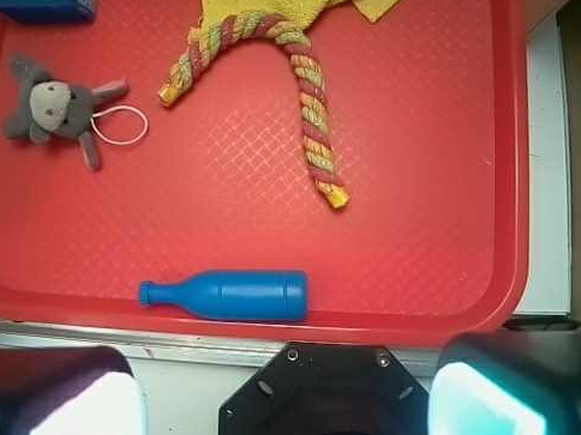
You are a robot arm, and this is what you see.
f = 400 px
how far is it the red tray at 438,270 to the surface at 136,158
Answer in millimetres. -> 231mm.
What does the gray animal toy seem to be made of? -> It seems to be made of soft plush fabric.
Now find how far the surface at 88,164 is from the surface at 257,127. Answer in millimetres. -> 126mm.
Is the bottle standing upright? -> No, it's lying on its side.
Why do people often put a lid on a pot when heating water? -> A lid keeps the heat in, so the water boils sooner.
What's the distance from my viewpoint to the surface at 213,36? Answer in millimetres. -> 277mm.
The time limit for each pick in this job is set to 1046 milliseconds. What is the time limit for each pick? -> The time limit for each pick is 1046 milliseconds.
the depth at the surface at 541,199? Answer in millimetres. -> 286mm.
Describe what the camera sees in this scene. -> A red textured tray holds a blue bottle, a multicolored twisted rope, a small gray plush animal with a white loop, and a yellow cloth near the top edge. Part of a blue object shows in the top left corner. Dark gripper parts are visible along the bottom of the view.
